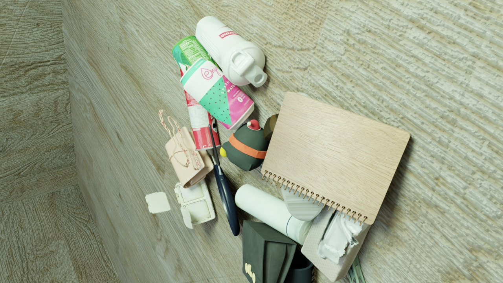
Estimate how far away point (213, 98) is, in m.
0.780
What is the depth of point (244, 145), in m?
0.781
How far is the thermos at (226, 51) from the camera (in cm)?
81.3
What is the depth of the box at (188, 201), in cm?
108.4
